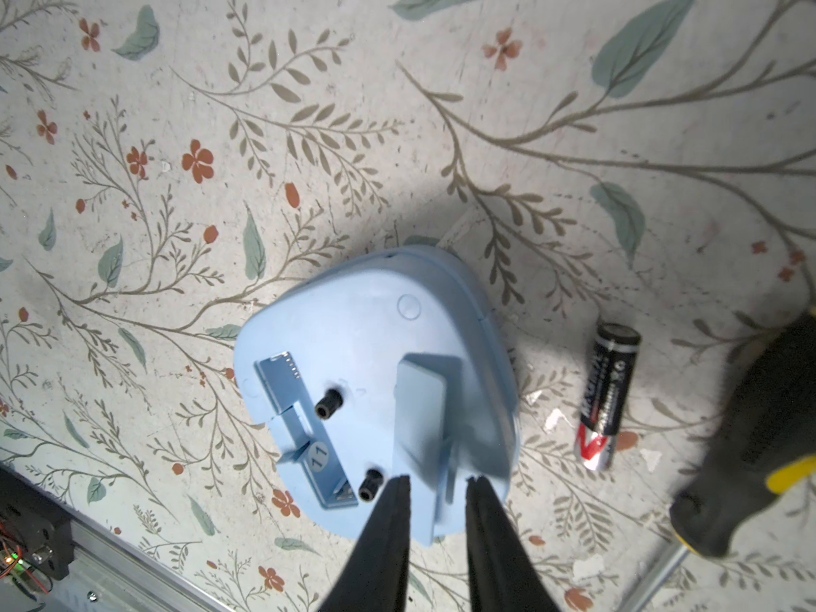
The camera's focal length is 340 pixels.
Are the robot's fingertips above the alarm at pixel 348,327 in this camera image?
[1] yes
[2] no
[2] no
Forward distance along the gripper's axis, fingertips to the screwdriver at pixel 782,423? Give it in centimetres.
0.8 centimetres.
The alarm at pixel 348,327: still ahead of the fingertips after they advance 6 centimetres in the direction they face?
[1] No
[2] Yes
[1] No
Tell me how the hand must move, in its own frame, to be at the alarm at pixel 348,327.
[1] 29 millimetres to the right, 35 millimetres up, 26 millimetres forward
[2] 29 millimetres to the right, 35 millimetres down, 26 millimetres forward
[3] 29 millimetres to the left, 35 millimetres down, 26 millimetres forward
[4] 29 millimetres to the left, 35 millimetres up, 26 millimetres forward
[4] 29 millimetres to the left, 35 millimetres up, 26 millimetres forward
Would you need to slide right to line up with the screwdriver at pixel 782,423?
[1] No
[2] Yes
[2] Yes
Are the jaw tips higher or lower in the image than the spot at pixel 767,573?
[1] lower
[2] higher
[2] higher
